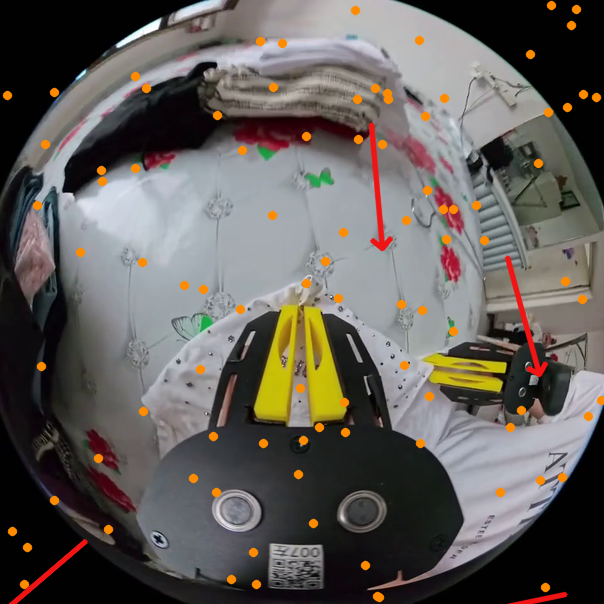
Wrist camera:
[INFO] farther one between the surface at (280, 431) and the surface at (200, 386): the surface at (200, 386)
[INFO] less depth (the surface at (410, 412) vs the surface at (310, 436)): the surface at (310, 436)
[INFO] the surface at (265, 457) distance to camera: 1.6 inches
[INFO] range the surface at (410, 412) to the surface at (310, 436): 7.2 inches
